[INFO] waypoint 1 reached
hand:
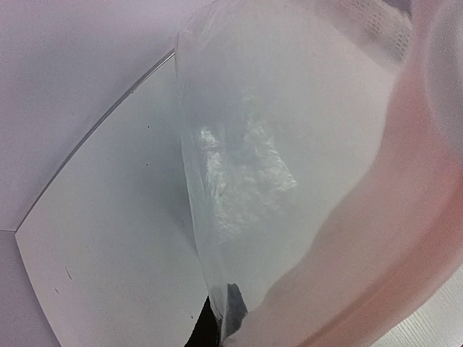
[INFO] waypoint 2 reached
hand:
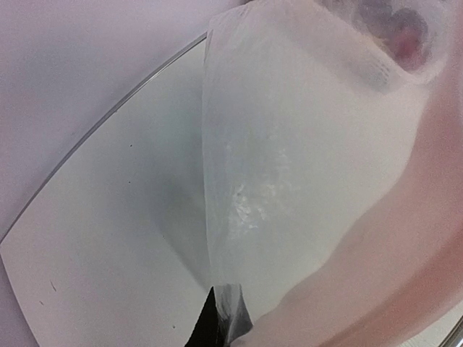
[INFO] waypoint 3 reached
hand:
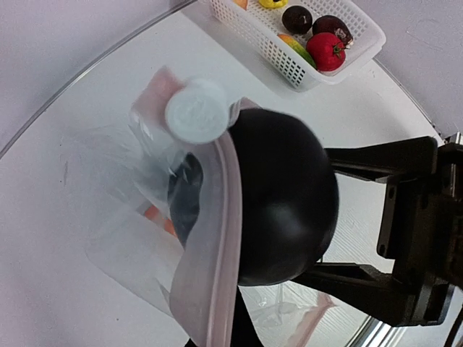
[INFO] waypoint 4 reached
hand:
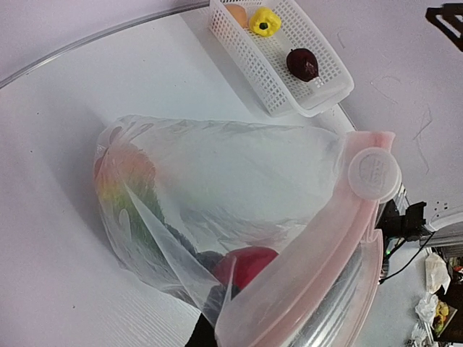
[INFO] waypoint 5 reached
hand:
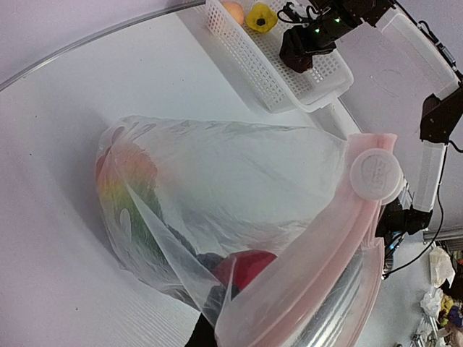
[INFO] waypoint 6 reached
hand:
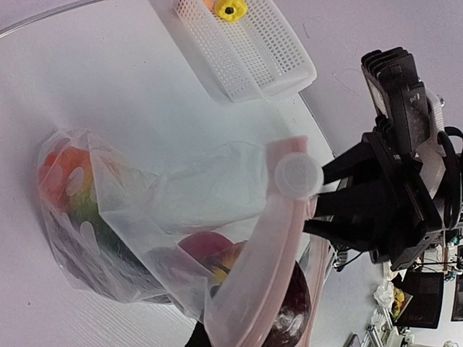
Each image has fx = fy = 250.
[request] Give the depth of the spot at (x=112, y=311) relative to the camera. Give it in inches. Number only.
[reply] 11.2
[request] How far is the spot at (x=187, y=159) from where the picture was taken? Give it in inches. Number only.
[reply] 16.3
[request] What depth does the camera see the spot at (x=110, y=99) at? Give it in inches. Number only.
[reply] 13.8
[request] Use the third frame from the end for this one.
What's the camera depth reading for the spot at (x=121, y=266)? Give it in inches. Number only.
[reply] 12.5
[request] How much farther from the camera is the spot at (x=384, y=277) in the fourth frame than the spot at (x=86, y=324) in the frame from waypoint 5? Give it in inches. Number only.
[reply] 10.7
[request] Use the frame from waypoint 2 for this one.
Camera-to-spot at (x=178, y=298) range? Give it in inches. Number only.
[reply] 12.7
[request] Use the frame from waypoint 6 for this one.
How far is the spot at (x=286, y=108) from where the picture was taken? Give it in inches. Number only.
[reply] 24.1
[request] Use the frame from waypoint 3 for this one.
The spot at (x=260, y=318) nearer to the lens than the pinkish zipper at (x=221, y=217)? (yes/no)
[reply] No.
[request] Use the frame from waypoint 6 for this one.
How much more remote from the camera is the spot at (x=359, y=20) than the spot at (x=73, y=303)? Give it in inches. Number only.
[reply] 8.6
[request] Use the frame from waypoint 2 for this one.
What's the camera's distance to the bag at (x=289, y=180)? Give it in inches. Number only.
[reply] 13.8
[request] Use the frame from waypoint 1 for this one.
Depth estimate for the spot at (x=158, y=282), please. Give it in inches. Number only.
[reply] 12.9
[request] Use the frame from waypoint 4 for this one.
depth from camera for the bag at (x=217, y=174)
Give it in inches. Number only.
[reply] 16.6
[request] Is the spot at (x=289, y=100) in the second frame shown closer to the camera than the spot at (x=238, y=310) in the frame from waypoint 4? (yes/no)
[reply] No.
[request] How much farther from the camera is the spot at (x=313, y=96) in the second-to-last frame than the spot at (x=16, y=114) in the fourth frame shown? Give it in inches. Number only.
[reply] 8.4
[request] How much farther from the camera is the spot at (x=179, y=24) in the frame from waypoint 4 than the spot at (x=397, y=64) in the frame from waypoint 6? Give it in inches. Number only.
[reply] 14.8
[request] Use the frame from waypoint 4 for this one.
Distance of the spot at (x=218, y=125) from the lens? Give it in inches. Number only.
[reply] 17.6
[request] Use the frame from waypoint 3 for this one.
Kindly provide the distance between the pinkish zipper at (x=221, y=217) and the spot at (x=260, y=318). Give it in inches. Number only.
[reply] 12.9
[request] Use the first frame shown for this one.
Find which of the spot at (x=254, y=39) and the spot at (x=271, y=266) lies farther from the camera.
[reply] spot at (x=254, y=39)
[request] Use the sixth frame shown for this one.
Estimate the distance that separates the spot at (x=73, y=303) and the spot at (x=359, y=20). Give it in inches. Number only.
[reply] 31.8
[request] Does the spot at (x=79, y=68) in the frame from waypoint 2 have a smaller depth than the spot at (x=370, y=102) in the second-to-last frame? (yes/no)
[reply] Yes.
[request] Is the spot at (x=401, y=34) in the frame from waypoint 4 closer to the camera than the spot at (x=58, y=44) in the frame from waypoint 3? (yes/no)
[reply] No.
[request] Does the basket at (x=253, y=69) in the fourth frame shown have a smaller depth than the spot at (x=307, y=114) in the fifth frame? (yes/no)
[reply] Yes.
